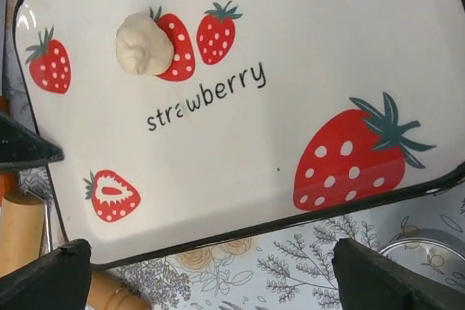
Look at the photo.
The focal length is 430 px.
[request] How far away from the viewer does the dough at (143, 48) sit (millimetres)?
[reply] About 312 millimetres.
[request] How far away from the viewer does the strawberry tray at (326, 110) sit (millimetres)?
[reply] About 270 millimetres.
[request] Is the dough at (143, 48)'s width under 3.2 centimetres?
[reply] No.
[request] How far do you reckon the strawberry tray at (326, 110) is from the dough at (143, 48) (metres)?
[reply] They're about 0.139 metres apart.
